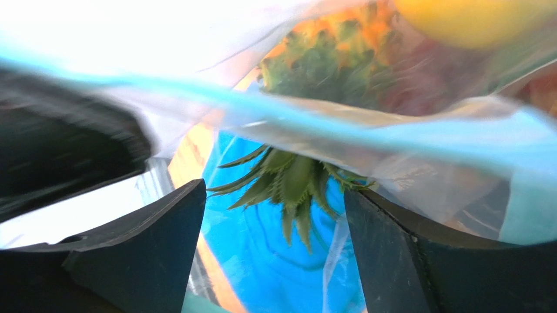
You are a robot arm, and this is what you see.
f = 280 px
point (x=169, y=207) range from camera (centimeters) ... 10.5
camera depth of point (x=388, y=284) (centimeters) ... 9.1
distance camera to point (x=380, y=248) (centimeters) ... 9.8
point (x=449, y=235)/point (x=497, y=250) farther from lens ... point (x=449, y=235)
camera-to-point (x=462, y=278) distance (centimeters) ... 5.5
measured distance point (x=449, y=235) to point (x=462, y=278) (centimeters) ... 2.4
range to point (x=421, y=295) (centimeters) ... 7.1
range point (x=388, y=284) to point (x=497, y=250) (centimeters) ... 5.3
